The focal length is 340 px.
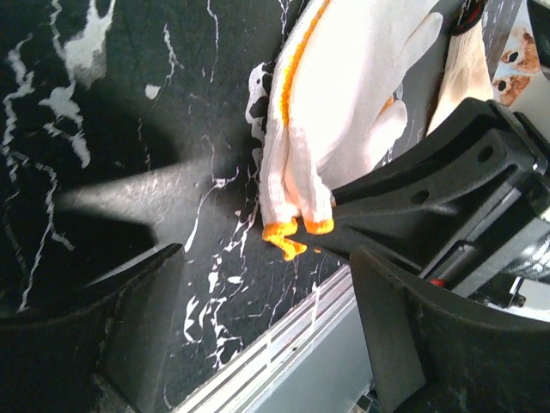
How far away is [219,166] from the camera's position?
16.4 centimetres

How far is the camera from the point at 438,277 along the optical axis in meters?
0.181

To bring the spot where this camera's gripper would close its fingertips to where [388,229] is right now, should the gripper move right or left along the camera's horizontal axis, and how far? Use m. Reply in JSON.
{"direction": "right", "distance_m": 0.067}

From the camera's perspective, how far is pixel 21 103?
0.313 ft

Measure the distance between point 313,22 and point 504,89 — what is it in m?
0.604

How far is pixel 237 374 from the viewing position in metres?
0.266

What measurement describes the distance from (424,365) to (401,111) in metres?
0.219

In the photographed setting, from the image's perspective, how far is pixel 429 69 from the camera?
323 millimetres

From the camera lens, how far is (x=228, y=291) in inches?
8.30

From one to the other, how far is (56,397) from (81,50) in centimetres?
9.4

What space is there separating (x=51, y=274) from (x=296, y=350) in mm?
275

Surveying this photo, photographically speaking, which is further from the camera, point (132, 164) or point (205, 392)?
point (205, 392)

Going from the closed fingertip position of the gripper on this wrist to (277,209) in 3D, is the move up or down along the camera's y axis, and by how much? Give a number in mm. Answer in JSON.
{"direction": "up", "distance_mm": 19}

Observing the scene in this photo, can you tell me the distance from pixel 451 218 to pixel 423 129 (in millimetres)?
247

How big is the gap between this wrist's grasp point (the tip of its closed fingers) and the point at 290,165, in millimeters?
46

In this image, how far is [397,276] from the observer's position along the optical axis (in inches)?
4.04

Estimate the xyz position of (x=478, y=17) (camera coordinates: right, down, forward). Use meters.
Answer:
(0.205, -0.187, 0.325)

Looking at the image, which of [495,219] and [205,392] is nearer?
[495,219]

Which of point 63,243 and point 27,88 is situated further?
point 63,243

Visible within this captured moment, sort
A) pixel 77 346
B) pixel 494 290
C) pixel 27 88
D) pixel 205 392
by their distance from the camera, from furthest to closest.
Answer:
pixel 494 290 → pixel 205 392 → pixel 27 88 → pixel 77 346

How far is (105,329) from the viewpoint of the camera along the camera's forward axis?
7.9 cm

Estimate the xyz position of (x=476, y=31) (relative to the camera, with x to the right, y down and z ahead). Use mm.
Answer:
(211, -180, 337)

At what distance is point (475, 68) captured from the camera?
0.386 metres

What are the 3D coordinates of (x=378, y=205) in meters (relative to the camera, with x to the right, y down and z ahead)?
(0.058, -0.002, 0.178)

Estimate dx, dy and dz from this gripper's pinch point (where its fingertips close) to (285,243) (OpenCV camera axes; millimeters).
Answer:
(11, 2, 57)

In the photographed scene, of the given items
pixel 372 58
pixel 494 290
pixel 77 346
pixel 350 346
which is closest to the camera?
pixel 77 346

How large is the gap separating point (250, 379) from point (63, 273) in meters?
0.213
